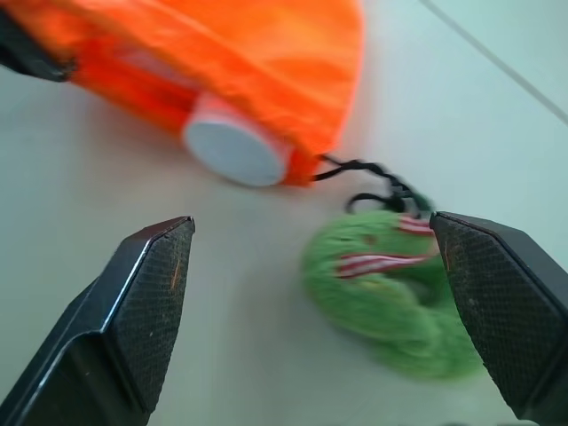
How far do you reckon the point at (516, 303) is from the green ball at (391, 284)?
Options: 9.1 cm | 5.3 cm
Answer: 5.3 cm
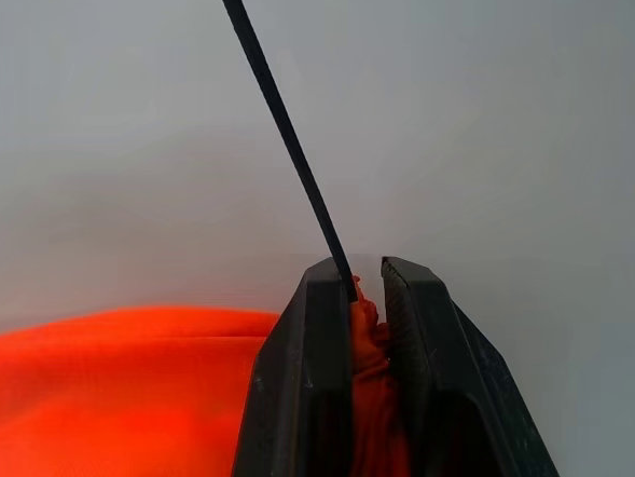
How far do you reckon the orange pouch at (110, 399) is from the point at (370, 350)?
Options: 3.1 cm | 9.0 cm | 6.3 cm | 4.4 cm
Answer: 6.3 cm
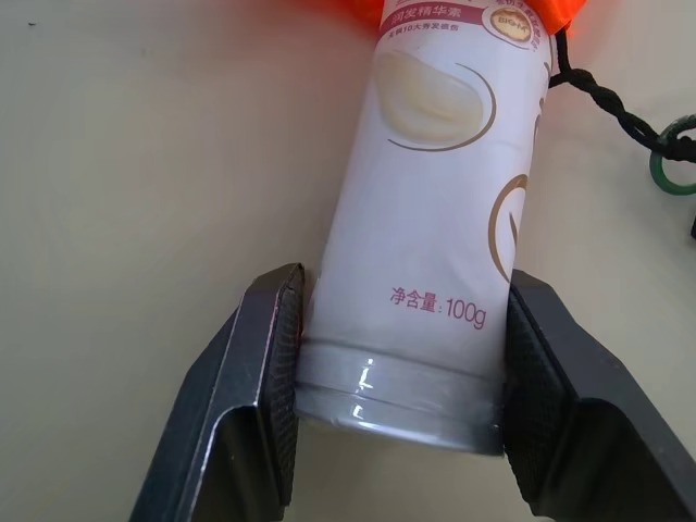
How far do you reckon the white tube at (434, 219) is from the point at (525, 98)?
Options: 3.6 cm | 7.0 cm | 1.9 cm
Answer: 3.6 cm
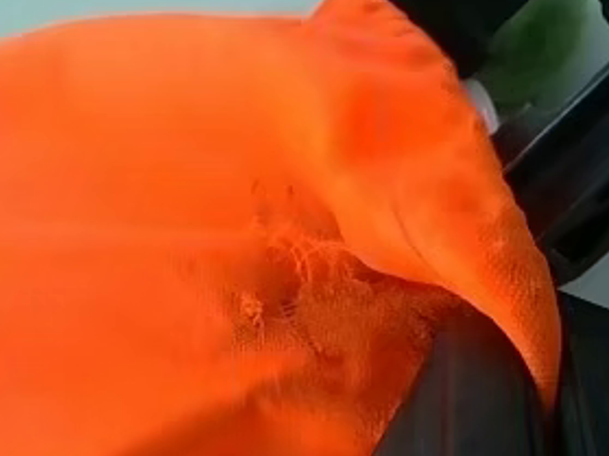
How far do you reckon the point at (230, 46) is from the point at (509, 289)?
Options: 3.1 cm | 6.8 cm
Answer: 6.8 cm
